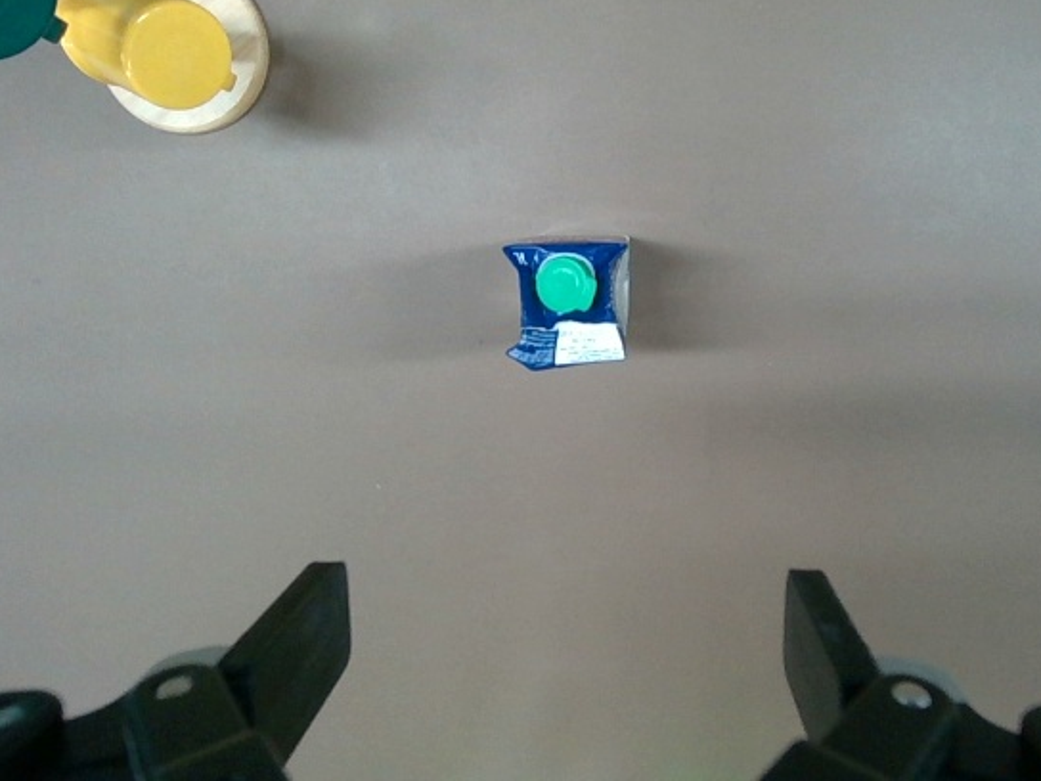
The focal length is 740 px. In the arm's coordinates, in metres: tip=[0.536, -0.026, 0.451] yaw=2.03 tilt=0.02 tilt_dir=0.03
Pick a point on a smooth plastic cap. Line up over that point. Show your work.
Smooth plastic cap: at (567, 284)
Going straight down, the gripper lands at: (607, 347)
Gap right in the picture: about -0.018 m
Gap up in the picture: about 0.061 m
Picture right, in the arm's axes = (cos(yaw), sin(yaw)) = (cos(2.03), sin(2.03)) = (-0.443, 0.896)
Picture up, in the arm's axes = (-sin(yaw), cos(yaw)) = (-0.896, -0.443)
Move = gap right * picture right + gap up * picture up = -0.018 * (-0.443, 0.896) + 0.061 * (-0.896, -0.443) = (-0.047, -0.043) m
New position = tip + move = (0.536, -0.026) + (-0.047, -0.043) = (0.489, -0.069) m
Length of the move = sqrt((-0.047)^2 + (-0.043)^2) = 0.064 m
Lined up before moving (within 0.02 m)? 0.064 >= 0.02, so no
